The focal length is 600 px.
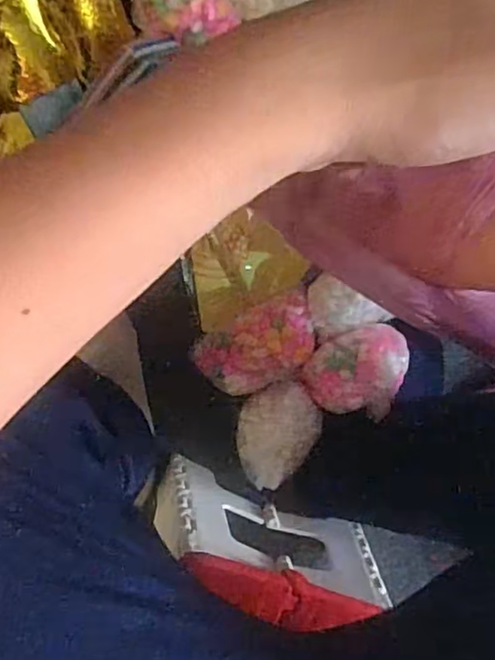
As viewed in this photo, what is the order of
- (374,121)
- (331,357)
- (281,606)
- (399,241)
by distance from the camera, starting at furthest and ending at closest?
(331,357)
(281,606)
(399,241)
(374,121)

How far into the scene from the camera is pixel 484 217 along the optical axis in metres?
0.239

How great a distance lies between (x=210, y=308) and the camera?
2.181 ft

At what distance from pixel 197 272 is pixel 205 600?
410 mm

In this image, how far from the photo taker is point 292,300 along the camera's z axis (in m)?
0.629

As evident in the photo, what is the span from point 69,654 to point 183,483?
0.362m

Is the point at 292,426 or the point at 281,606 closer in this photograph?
the point at 281,606

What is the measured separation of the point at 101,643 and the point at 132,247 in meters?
0.181

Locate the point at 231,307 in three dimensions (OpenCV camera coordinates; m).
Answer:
(-0.017, -0.024, 0.664)

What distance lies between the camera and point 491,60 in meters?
0.147

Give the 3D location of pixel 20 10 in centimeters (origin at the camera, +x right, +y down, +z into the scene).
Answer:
(-20.3, -28.6, 55.1)

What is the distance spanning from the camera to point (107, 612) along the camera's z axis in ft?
0.868

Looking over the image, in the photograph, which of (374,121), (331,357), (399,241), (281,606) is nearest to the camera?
(374,121)

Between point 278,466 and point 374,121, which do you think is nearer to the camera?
point 374,121

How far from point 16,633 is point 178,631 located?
0.083m

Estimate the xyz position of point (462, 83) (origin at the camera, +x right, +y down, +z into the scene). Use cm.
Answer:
(5.3, -6.1, 14.9)

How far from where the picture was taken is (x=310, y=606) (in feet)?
1.594

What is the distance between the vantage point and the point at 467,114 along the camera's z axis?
0.503 ft

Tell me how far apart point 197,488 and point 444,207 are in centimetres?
44.4

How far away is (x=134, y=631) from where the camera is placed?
271mm

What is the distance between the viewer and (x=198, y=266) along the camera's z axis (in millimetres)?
656

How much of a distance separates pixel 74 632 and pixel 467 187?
0.797 feet
